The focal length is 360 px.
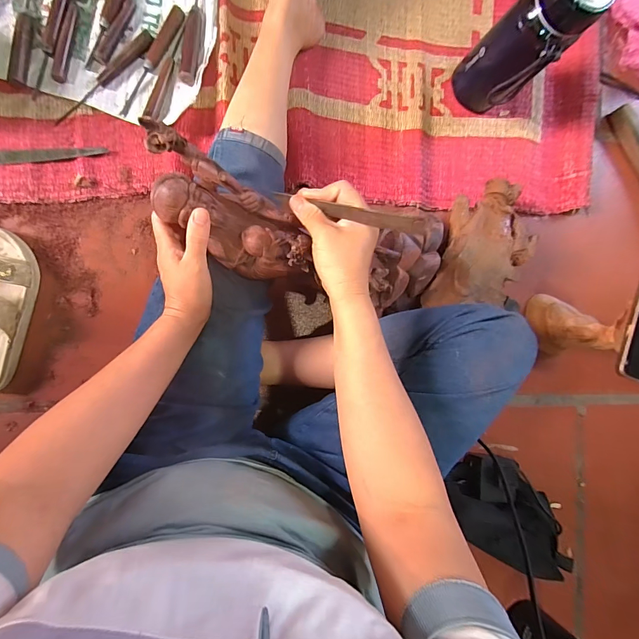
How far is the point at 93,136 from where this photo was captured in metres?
0.511

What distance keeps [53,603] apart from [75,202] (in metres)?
0.515

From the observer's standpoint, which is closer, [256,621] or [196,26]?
[256,621]

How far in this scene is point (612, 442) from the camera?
80.7cm

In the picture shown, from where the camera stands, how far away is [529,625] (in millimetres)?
639

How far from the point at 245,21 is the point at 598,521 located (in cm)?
115.3

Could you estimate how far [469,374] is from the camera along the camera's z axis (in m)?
0.421

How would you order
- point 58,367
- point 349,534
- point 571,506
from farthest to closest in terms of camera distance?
point 571,506 > point 58,367 > point 349,534

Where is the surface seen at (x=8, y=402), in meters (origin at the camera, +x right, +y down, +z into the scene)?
(-0.459, 0.123, 0.480)

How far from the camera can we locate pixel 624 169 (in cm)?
75.8

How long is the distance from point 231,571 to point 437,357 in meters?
0.305

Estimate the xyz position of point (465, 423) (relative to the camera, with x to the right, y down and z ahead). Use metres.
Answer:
(0.163, 0.119, 0.423)

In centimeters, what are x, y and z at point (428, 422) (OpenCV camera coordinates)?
(12.1, 11.9, 42.1)

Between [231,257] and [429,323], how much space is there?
0.833 feet

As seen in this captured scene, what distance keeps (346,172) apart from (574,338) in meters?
0.464

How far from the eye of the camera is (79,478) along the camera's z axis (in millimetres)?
276

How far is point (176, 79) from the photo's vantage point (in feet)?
1.766

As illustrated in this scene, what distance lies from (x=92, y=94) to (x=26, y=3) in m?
0.146

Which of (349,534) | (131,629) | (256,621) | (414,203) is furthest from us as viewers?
(414,203)

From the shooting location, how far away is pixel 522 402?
724 millimetres

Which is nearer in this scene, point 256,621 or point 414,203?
point 256,621

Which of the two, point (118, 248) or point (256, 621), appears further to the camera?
point (118, 248)

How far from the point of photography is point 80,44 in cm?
50.5
